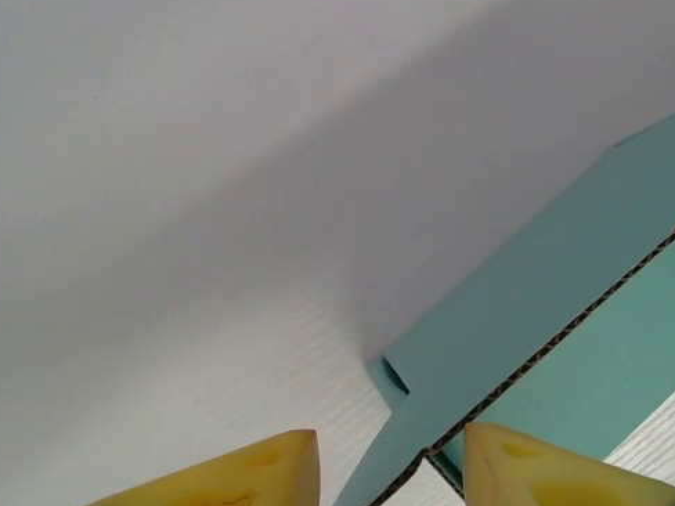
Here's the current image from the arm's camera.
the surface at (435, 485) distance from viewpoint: 0.225 m.
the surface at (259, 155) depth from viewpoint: 0.245 m.
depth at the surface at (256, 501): 0.069 m.
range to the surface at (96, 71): 0.250 m.
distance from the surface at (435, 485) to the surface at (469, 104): 0.169 m.
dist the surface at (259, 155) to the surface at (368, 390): 0.114 m.
